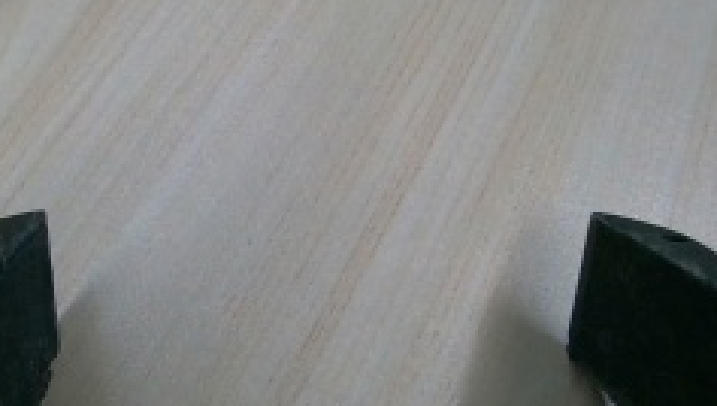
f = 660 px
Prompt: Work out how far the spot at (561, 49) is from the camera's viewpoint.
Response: Relative to the camera, the spot at (561, 49) sits at a depth of 5.5 inches.

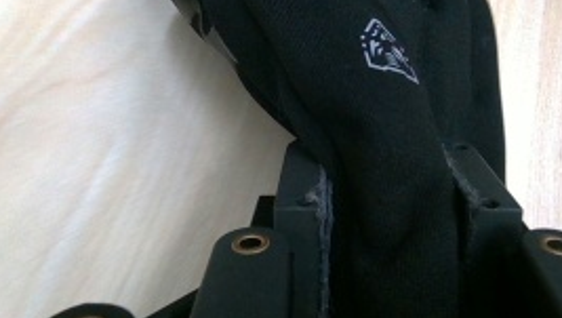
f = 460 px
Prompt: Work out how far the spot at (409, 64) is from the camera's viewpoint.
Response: Relative to the camera, the spot at (409, 64) sits at a depth of 3.3 inches.

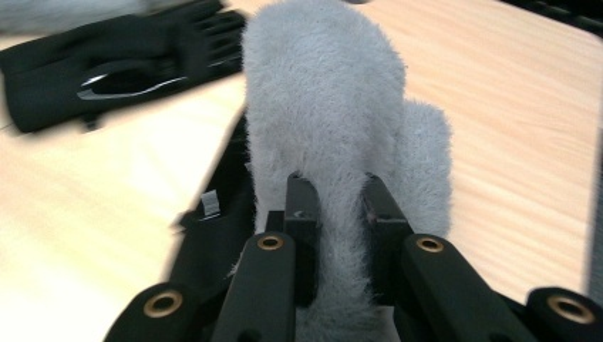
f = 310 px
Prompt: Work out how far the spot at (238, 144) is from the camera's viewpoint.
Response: Relative to the camera, the spot at (238, 144) sits at a depth of 7.9 inches.

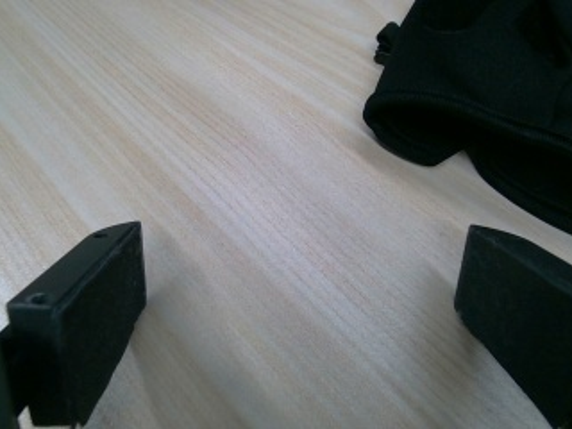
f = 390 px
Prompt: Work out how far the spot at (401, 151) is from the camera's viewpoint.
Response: Relative to the camera, the spot at (401, 151) sits at a depth of 5.0 inches.

